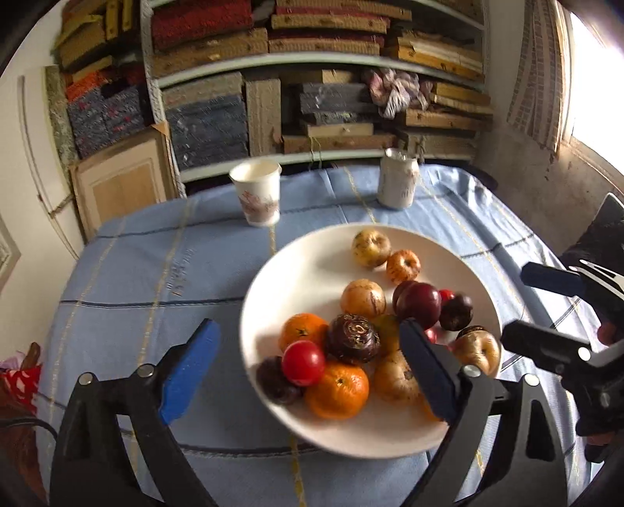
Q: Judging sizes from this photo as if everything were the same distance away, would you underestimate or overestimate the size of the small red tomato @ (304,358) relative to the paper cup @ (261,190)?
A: overestimate
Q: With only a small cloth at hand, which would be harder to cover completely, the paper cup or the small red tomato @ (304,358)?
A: the paper cup
